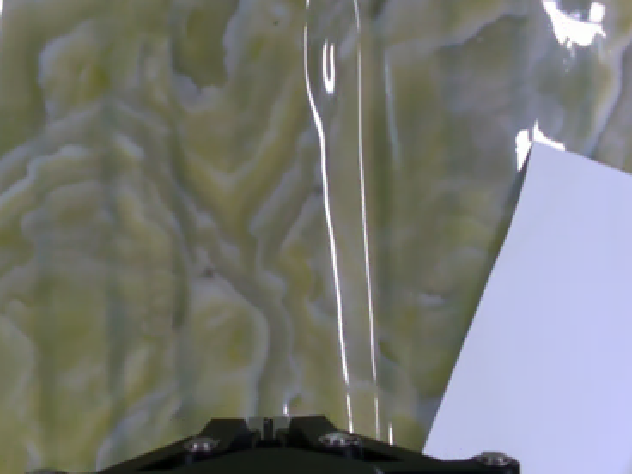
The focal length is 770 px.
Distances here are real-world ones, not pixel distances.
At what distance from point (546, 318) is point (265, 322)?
0.167m

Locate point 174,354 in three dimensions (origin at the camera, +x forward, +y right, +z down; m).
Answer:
(0.452, -0.083, 0.069)

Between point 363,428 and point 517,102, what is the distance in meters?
0.211

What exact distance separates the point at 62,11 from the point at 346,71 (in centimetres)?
16.5

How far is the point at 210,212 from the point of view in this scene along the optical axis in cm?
44.8

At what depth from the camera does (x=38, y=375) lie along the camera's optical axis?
44.6 centimetres

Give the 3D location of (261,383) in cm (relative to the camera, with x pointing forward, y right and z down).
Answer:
(45.6, -3.2, 8.6)

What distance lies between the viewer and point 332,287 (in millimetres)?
455

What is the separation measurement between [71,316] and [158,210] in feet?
0.264

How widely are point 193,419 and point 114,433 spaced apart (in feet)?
0.155

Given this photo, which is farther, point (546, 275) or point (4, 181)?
point (546, 275)

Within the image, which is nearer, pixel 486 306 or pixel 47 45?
pixel 47 45

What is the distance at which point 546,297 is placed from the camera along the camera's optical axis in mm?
468

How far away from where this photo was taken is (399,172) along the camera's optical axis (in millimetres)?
455

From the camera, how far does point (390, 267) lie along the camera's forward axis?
0.457 meters

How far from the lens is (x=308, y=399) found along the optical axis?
0.457 m

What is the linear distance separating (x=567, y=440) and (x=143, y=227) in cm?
28.2

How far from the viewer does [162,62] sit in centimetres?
44.2

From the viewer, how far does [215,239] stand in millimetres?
449

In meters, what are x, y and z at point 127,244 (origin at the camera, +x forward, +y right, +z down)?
(0.446, -0.109, 0.005)
